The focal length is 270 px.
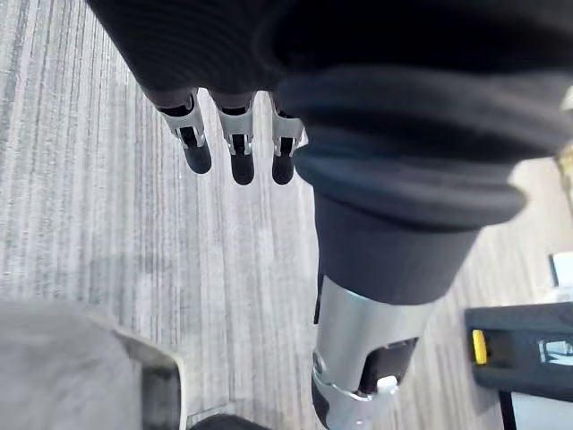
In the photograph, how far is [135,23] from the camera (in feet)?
0.205

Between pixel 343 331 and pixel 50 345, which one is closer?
pixel 343 331

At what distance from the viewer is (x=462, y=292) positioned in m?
1.020

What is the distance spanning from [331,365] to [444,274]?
1.56 inches

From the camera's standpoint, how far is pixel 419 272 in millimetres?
64

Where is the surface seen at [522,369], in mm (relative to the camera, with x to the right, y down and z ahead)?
(822, 524, 959)

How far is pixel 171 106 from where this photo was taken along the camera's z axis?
0.105 metres

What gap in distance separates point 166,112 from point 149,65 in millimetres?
39

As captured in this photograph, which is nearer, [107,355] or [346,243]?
[346,243]

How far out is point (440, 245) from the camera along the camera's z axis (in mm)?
61

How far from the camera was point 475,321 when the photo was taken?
1044 millimetres

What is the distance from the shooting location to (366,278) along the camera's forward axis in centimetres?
6.7

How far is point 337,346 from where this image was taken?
7.5 centimetres

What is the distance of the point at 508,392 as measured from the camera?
1092mm

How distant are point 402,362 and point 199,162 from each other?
152 mm

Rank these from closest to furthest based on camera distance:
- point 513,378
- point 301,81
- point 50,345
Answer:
1. point 301,81
2. point 50,345
3. point 513,378

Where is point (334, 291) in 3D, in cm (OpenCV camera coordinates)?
(1.1, 1.8, 7.2)

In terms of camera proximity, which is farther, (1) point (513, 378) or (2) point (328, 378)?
(1) point (513, 378)

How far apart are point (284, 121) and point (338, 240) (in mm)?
84

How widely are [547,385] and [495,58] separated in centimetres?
131.2

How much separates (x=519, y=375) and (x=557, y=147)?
131.0cm

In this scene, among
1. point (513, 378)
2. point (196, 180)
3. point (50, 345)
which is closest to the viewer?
point (50, 345)

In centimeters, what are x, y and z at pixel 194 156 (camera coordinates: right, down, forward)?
(-6.0, -4.0, 16.3)
